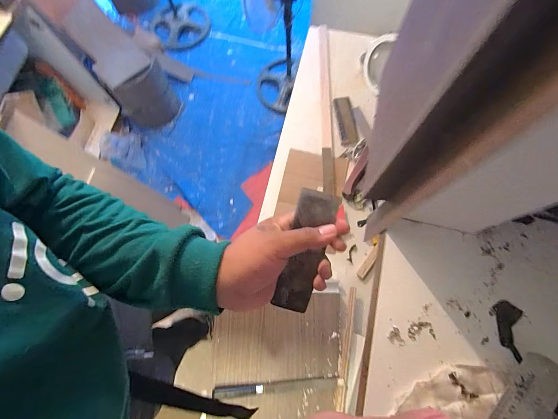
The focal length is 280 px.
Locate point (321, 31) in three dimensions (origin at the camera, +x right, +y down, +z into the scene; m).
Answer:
(0.156, -0.651, 1.034)

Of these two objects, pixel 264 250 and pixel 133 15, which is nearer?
pixel 264 250

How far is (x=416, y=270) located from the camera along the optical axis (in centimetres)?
24.2

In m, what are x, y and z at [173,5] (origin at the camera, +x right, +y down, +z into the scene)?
(-0.805, -1.548, 2.154)

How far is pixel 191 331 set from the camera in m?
1.059

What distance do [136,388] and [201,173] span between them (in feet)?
4.947

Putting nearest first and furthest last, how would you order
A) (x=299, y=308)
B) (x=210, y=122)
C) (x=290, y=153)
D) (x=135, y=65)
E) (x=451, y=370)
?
(x=451, y=370) → (x=299, y=308) → (x=290, y=153) → (x=135, y=65) → (x=210, y=122)

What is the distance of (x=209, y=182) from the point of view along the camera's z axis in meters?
1.841

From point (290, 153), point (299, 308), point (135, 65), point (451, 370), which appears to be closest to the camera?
point (451, 370)

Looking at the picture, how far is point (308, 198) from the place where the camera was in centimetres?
29.2

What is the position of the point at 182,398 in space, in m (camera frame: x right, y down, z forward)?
(-0.154, 0.301, 0.452)

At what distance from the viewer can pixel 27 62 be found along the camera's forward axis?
1.472 metres

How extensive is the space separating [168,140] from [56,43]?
2.406 ft

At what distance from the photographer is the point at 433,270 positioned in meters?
0.240

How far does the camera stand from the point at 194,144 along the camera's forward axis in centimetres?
193.8

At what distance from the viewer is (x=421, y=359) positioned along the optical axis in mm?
219

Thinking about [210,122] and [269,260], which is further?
[210,122]

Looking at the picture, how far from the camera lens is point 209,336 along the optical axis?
3.632 ft

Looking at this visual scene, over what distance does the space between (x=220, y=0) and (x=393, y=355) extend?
100.45 inches

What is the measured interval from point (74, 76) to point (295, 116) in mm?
1419

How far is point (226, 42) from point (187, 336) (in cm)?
202.1

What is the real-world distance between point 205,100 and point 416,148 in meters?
2.045

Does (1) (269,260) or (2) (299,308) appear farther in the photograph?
(2) (299,308)
